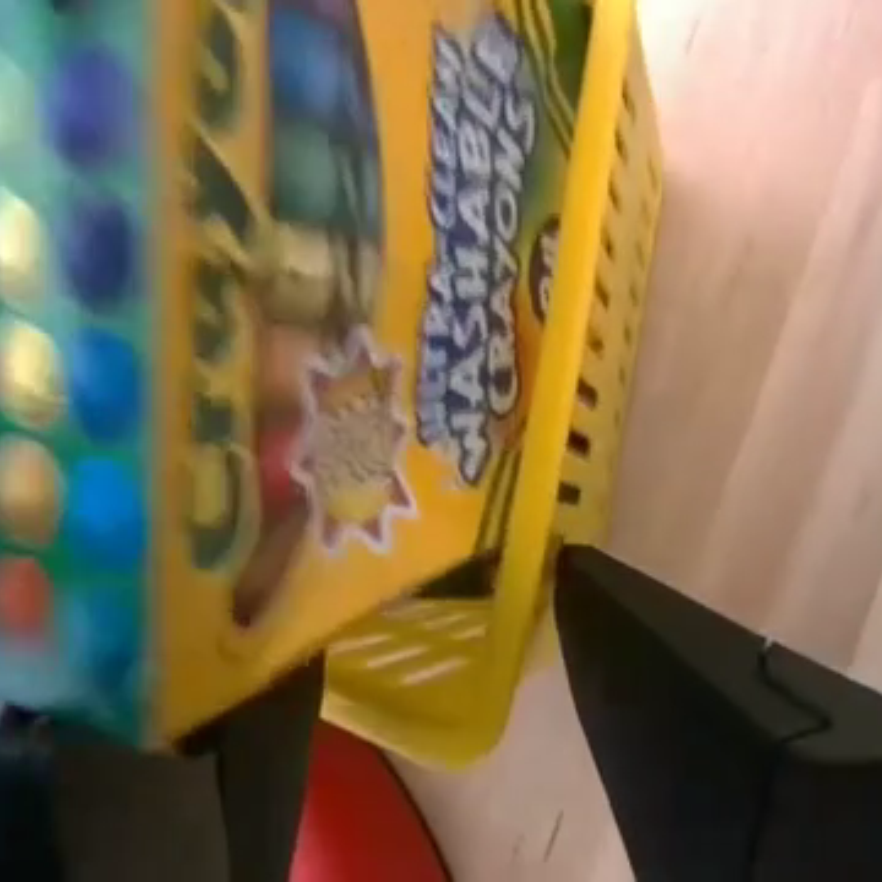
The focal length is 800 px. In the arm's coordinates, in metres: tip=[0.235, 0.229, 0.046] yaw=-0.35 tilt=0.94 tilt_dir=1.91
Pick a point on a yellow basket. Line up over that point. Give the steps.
Yellow basket: at (429, 657)
Spot straight below the gripper: (447, 586)
Error right in the picture ≈ 0.001 m
Error up in the picture ≈ -0.010 m
Picture right, in the arm's axes = (cos(yaw), sin(yaw)) = (cos(-0.35), sin(-0.35)) = (0.939, -0.343)
Picture up, in the arm's axes = (-sin(yaw), cos(yaw)) = (0.343, 0.939)
Move = error right × picture right + error up × picture up = 0.001 × (0.939, -0.343) + (-0.010) × (0.343, 0.939) = (-0.002, -0.010) m
Target = tip + move = (0.235, 0.229) + (-0.002, -0.010) = (0.233, 0.219) m
Length of the move = √((-0.002)² + (-0.010)²) = 0.010 m
Lined up before moving (within 0.02 m)? 0.010 < 0.02, so yes
